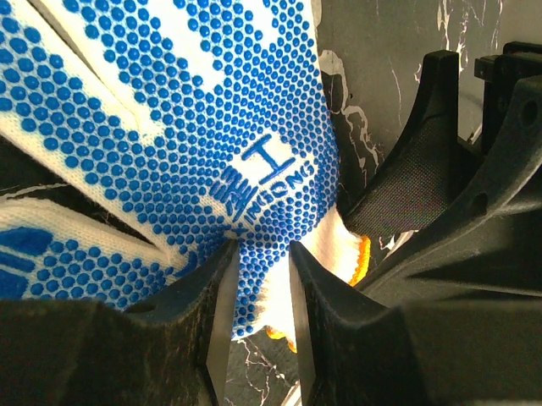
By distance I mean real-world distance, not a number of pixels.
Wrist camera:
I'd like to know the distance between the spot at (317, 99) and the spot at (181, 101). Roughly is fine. 0.06 m
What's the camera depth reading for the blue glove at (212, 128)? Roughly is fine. 0.12 m
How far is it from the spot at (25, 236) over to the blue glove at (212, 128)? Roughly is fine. 0.07 m
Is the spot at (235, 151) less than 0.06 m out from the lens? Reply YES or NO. NO
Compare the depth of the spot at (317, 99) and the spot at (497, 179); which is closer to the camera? The spot at (497, 179)
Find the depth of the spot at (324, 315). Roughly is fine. 0.07 m
